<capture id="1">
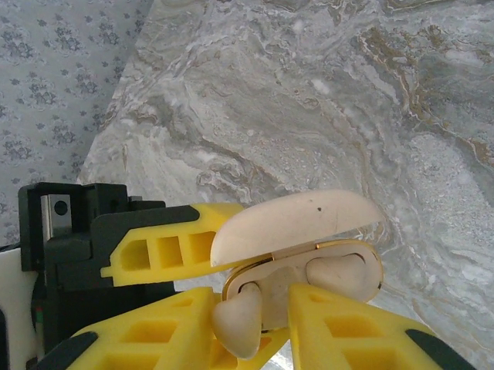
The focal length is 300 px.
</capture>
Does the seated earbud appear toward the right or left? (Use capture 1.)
right
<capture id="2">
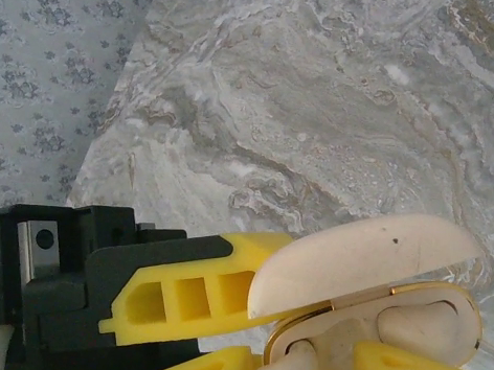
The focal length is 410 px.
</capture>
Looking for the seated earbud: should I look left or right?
right
